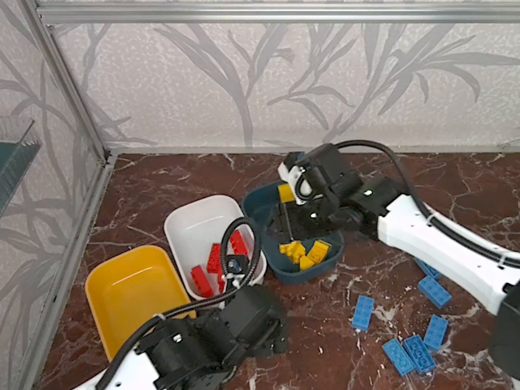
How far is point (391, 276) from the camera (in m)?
1.003
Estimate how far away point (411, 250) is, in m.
0.603
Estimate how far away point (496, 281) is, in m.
0.519
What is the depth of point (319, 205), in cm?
73.9
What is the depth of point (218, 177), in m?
1.181
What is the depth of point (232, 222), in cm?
64.8
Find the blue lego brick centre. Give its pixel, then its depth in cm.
(366, 305), 94.0 cm
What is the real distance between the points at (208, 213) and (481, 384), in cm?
64.4
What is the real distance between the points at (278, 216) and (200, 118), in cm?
53.3
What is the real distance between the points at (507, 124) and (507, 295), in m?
0.827
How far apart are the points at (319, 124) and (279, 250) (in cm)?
38.7
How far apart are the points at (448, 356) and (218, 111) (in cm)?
75.8
